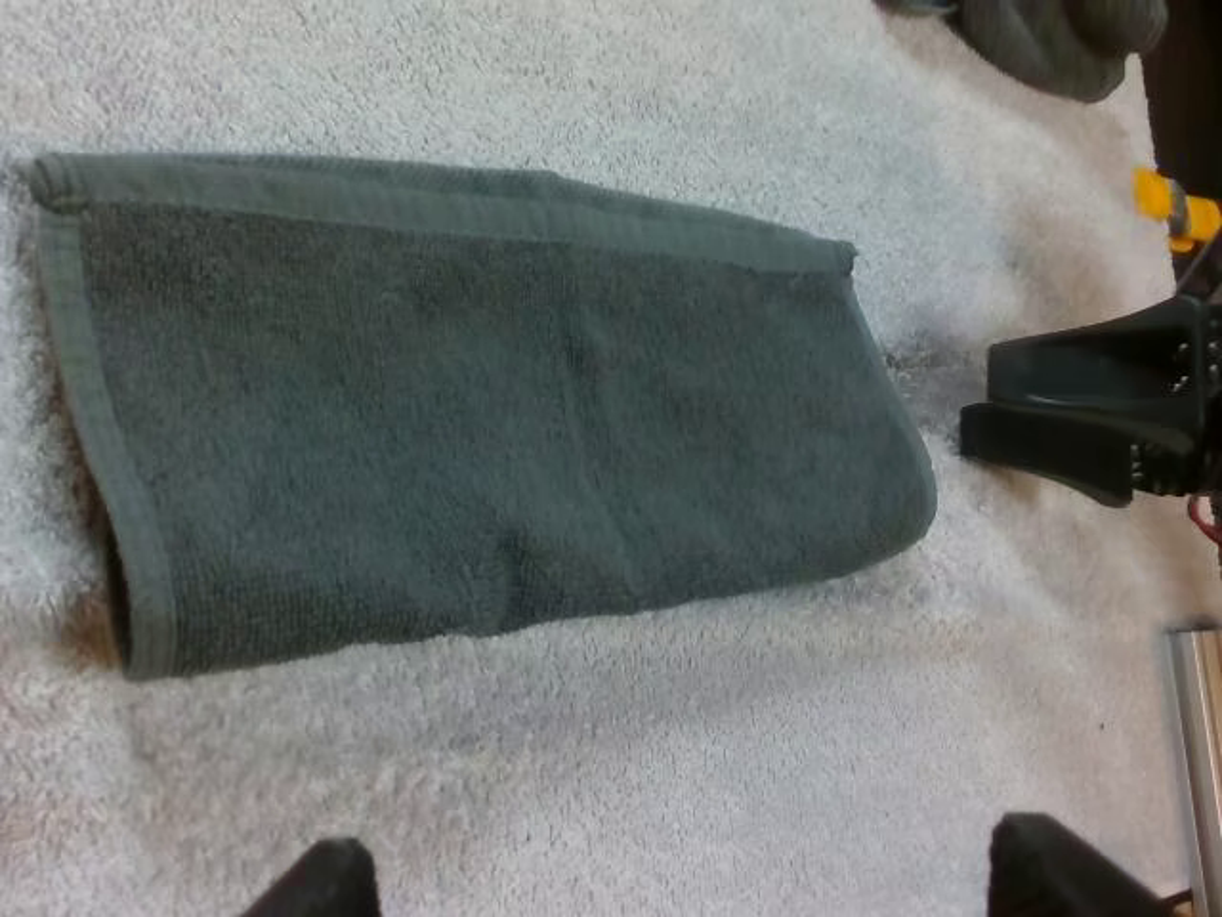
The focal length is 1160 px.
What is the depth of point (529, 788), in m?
0.334
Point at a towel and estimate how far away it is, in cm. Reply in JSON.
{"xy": [388, 402], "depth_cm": 30.6}
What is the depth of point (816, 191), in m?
0.462
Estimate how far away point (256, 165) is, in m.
0.302
